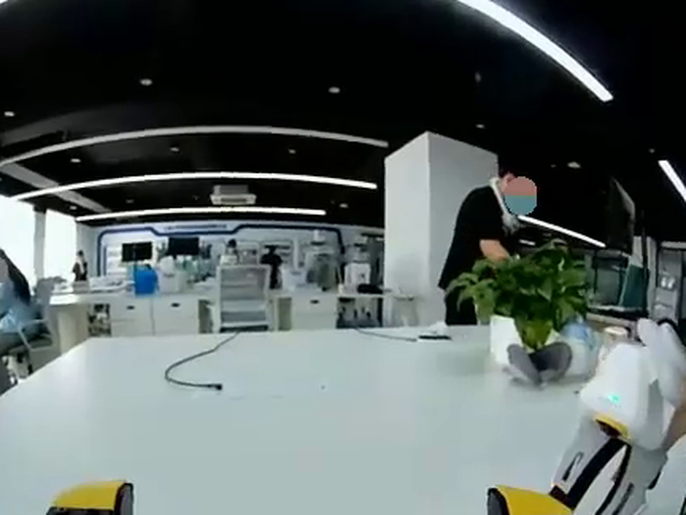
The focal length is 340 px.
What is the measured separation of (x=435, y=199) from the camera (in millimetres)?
3304

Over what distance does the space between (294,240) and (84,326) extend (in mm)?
3596

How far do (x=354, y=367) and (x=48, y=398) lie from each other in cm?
67.3

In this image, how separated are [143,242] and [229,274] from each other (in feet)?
10.476

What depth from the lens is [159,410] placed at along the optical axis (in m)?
0.442

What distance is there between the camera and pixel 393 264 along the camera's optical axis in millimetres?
3961

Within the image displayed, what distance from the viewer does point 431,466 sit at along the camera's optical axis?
33.4cm

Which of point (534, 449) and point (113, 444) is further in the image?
point (534, 449)

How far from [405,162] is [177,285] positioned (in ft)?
9.217

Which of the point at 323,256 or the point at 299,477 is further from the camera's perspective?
the point at 323,256

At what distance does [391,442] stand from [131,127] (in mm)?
3857

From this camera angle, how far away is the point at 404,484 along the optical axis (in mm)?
299

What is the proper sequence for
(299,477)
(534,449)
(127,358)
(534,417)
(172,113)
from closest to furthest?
(299,477) → (534,449) → (534,417) → (127,358) → (172,113)

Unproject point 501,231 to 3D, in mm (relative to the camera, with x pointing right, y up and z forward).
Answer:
(735, 148, 1454)

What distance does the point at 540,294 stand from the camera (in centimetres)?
68.0

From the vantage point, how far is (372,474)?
1.047 feet

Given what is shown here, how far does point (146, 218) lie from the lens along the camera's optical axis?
493.0 cm

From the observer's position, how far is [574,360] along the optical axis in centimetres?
64.0

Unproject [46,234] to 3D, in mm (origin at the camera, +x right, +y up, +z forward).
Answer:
(-4849, 693, 4003)

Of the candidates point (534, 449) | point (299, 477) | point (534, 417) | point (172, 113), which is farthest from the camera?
point (172, 113)

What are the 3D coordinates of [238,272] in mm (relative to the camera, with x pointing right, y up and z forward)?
(-810, -105, 2549)

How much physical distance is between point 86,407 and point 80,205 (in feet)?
19.515

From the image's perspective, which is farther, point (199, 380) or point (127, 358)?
point (127, 358)
